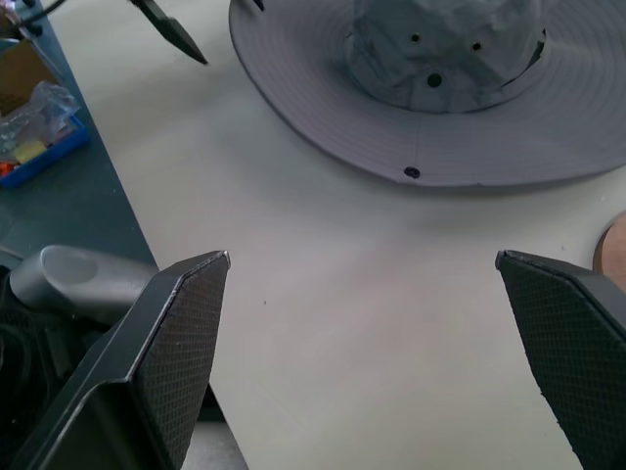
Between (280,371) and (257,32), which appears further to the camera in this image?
(257,32)

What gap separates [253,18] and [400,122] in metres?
0.116

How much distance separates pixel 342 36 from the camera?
26.3 centimetres

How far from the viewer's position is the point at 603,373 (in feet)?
0.211

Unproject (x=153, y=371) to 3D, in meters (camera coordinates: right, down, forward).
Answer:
(-0.024, 0.022, 0.061)

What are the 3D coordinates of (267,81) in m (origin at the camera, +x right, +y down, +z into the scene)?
(-0.024, -0.089, 0.224)

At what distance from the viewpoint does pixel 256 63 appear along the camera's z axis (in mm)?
229

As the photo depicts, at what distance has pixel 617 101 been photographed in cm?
20.2

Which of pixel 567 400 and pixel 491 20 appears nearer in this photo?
pixel 567 400

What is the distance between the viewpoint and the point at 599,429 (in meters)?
0.066

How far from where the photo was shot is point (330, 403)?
0.546 ft

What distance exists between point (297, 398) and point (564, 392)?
0.118 metres

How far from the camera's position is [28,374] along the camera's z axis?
11.29 inches

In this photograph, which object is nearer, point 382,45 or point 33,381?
point 382,45

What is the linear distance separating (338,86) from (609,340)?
0.694 ft

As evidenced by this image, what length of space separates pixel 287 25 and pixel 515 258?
0.224 m

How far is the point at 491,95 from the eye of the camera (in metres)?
0.214

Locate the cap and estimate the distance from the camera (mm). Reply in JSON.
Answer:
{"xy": [440, 98], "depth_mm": 217}
